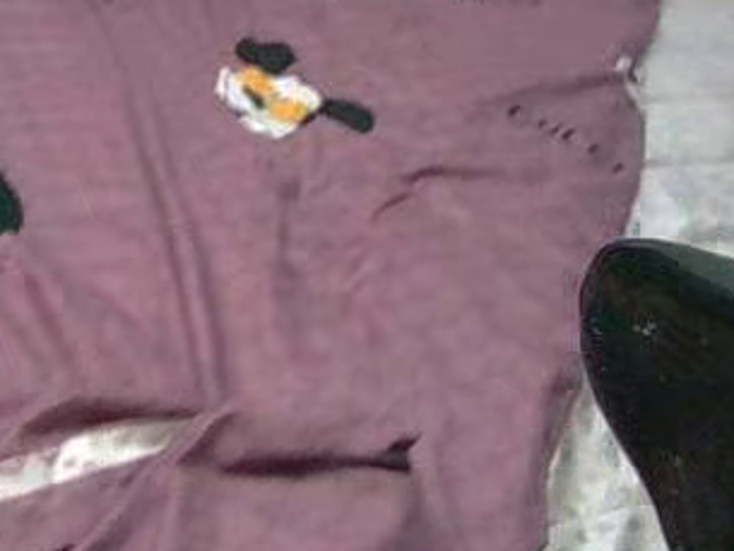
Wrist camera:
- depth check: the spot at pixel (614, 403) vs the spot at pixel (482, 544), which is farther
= spot at pixel (482, 544)
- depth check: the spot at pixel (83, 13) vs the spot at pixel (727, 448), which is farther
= spot at pixel (83, 13)
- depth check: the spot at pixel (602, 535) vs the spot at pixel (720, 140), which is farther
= spot at pixel (720, 140)
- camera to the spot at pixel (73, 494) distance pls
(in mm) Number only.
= 373
